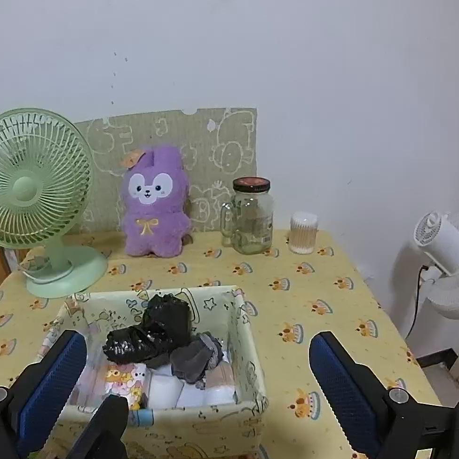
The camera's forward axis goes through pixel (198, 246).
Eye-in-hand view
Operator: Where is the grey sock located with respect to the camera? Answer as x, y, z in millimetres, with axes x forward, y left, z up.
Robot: 288, 3, -105
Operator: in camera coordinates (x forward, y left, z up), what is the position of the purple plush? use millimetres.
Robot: 538, 85, 93
